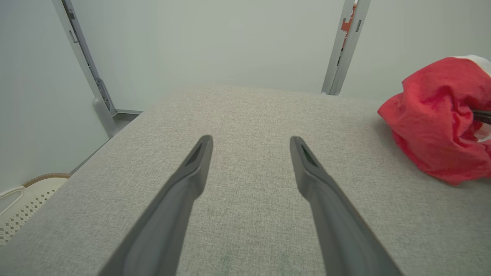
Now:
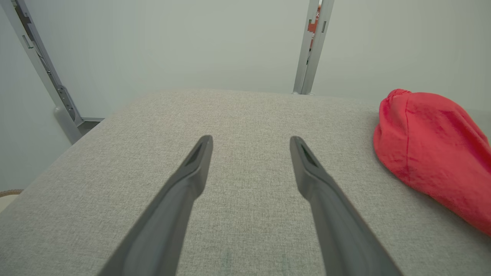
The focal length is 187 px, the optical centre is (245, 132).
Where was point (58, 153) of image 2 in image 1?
[95, 142]
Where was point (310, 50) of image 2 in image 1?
[342, 49]
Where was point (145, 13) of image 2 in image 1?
[180, 12]
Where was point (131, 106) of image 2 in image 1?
[168, 101]
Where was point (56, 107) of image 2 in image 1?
[95, 98]
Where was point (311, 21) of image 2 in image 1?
[345, 20]
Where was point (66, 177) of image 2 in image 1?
[114, 164]
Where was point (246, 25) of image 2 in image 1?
[278, 23]
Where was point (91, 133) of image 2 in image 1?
[133, 125]
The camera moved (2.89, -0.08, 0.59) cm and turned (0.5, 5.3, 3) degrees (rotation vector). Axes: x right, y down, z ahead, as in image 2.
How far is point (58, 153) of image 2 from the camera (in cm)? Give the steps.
Match in image 1: (95, 142)
Lens distortion: too large to triangulate
Depth by eye: about 58.5 cm
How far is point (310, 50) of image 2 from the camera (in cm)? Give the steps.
Match in image 1: (342, 49)
Lens distortion: small
With the camera's turn undone = (342, 49) rotated by (-0.5, -5.3, -3) degrees = (317, 50)
Parallax in x = 317 - 310 = 7 px, too small to triangulate
Depth by eye: about 67.4 cm
